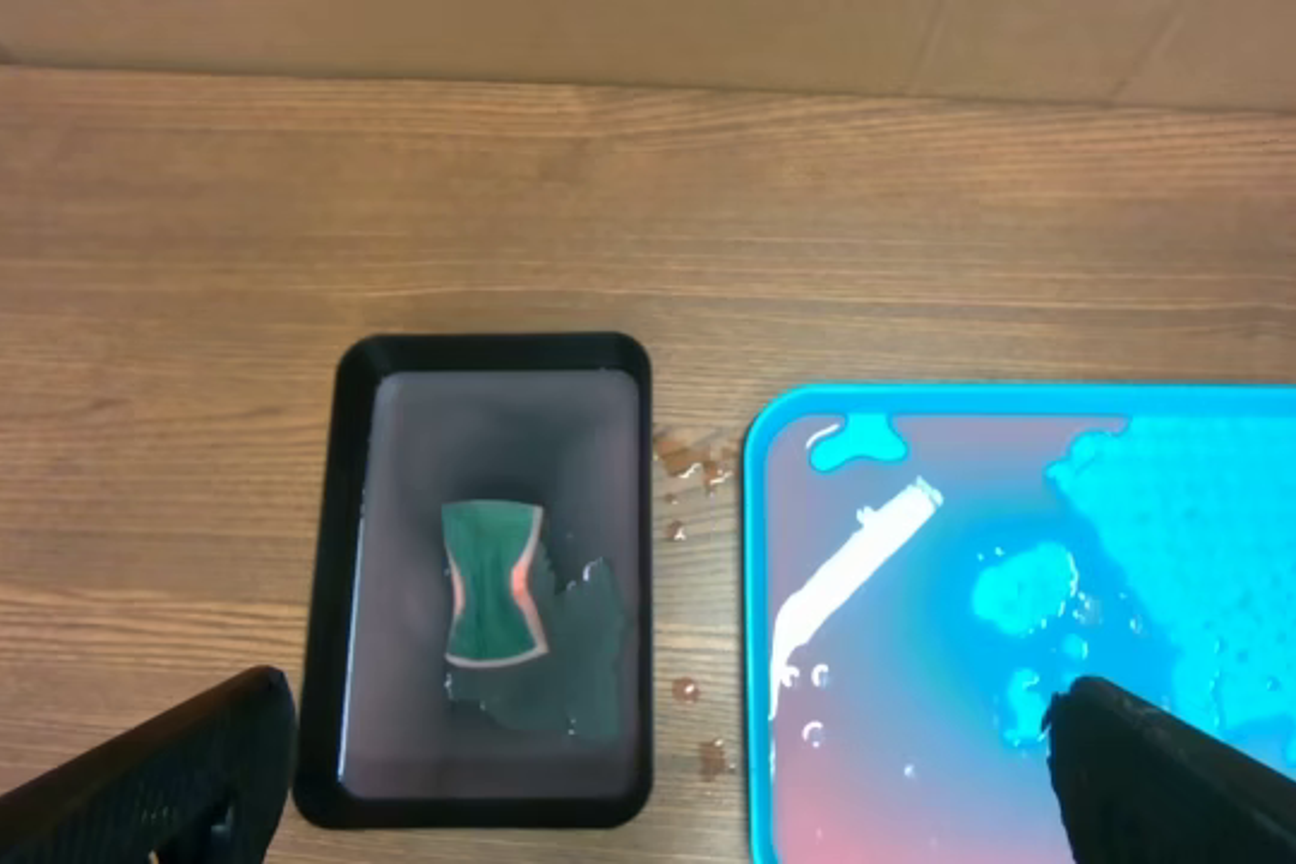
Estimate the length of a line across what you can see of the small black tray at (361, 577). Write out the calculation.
Actual span ≈ 19.4 cm
Edges: (315, 580), (651, 580)
Apparent span = 651 - 315 = 336 px
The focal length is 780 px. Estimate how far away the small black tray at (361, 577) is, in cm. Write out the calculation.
Distance = focal length · actual span / apparent span = 780 · 19.4 / 336 = 45.0 cm
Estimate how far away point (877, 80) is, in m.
0.55
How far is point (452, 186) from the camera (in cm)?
54.0
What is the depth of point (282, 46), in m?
0.55
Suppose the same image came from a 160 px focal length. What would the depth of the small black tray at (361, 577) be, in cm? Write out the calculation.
Distance = focal length · actual span / apparent span = 160 · 19.4 / 336 = 9.2 cm
